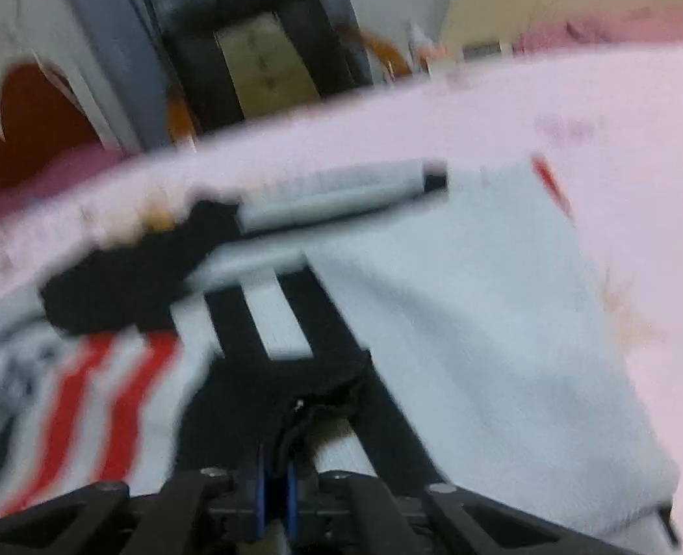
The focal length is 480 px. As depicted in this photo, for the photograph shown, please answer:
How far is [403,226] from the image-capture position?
251mm

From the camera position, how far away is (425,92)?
0.391 metres

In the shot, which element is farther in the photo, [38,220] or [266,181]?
[38,220]

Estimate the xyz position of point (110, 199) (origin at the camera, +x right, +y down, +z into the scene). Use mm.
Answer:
(-203, -74, 394)

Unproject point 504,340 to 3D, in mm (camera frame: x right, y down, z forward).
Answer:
(65, 23, 183)

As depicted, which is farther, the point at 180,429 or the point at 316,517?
the point at 180,429

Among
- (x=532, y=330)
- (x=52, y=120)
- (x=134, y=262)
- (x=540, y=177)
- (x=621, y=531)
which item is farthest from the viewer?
(x=52, y=120)

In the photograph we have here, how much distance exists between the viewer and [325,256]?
0.814 ft

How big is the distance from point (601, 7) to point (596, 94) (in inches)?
59.62

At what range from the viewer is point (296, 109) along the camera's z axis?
1.297 m

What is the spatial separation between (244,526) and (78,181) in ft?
5.088

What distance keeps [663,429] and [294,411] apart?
141mm

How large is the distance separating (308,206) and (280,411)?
161 mm

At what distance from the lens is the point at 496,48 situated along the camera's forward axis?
1461 mm

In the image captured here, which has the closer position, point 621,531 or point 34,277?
point 621,531

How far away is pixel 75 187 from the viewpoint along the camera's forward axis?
52.49 inches

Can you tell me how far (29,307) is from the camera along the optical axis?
0.977 ft

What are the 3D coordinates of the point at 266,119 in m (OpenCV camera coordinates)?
(-0.198, -0.443, 1.283)

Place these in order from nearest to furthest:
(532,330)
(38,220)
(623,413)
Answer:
(623,413) → (532,330) → (38,220)

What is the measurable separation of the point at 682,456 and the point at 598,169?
0.617ft

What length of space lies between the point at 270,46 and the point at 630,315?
1.245m

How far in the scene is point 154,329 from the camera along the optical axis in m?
0.242

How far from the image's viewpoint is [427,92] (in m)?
0.390
